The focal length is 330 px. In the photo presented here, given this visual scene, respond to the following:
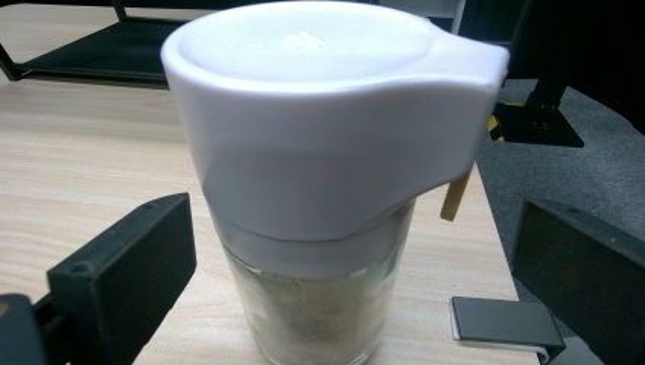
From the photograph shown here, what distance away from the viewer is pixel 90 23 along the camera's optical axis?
540 millimetres

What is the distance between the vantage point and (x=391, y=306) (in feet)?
0.502

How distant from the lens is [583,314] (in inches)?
2.65

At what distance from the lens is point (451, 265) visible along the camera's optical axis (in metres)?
0.169

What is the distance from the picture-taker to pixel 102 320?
2.17 inches

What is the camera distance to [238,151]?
5.4 centimetres

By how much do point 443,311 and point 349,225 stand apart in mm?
112

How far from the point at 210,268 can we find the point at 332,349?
93 mm

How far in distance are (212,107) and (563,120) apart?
161.7 centimetres

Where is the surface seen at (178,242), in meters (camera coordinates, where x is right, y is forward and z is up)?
(-0.035, 0.080, -0.015)

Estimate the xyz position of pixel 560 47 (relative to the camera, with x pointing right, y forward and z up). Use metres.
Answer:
(0.809, 1.111, 0.455)

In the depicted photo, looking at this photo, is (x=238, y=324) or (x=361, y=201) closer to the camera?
(x=361, y=201)

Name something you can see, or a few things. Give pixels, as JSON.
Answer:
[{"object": "glass shaker", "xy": [327, 198]}]

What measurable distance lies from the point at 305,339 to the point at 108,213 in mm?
169

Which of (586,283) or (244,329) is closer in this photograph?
(586,283)

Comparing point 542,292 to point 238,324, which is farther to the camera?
point 238,324

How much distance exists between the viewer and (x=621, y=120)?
139.0 cm

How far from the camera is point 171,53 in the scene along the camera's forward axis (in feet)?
0.184
